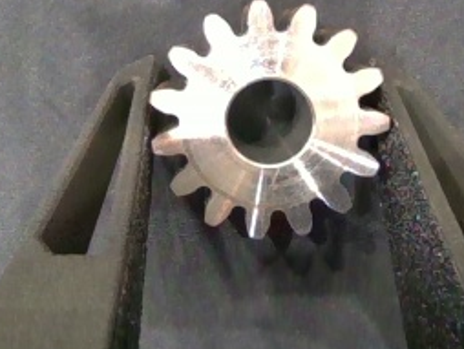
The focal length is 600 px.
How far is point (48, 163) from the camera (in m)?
0.128
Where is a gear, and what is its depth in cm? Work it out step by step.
Location: (273, 117)
Edges: (213, 15), (313, 198)
Size in the image = √((313 - 213)² + (198 - 15)²) = 209 px
True size ≈ 3.8 cm
Depth = focal length × true size / size in the image = 600 × 3.8 / 209 = 10.9 cm
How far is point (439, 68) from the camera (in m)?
0.126
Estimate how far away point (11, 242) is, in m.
0.130
